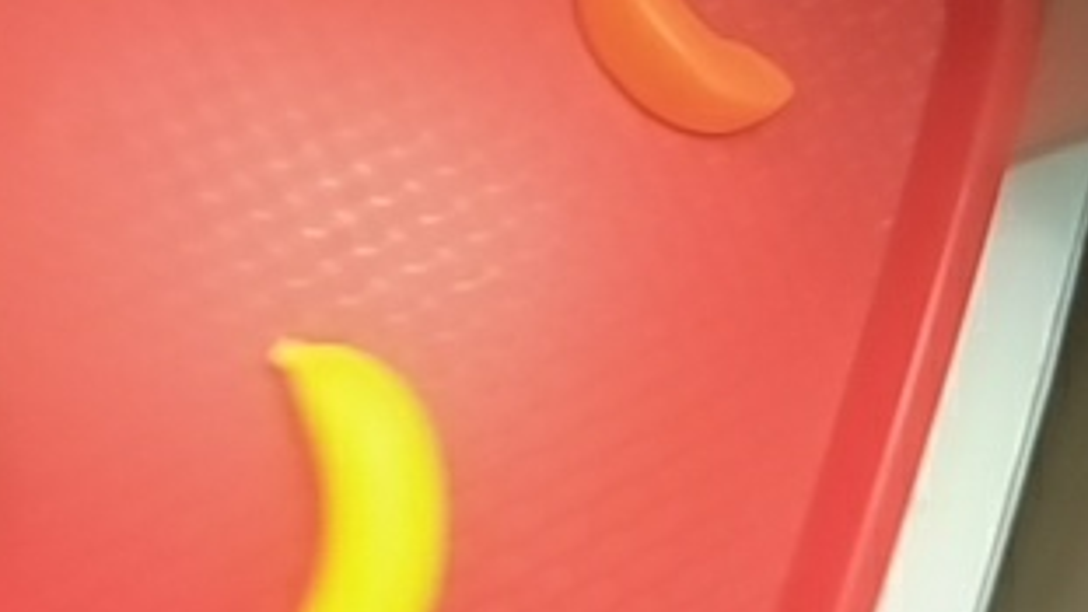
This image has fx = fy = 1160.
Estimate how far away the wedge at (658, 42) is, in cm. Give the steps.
Real size ≈ 2.5 cm
Endpoints: (614, 82), (695, 10)
Apparent size = √((695 − 614)² + (82 − 10)²) = 108 px
Distance from the camera = focal length × real size / apparent size = 1160 × 2.5 / 108 = 26.9 cm
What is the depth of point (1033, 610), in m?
0.316
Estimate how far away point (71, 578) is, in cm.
24.9
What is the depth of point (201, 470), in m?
0.255
